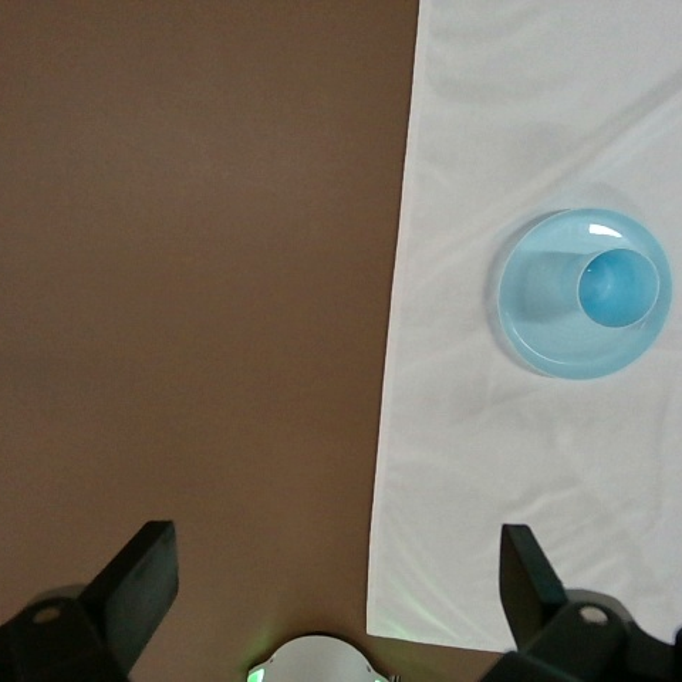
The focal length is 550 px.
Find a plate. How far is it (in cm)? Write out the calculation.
Pixel: (569, 347)
Edge pixels: (498, 294), (671, 294)
Apparent size = 671 - 498 = 173 px
Physical size: about 18.7 cm
Distance = focal length * physical size / apparent size = 550 * 18.7 / 173 = 59.5 cm
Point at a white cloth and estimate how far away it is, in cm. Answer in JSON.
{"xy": [662, 476], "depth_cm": 64.0}
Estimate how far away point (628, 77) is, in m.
0.55
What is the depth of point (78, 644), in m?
0.09
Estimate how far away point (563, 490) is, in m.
0.65
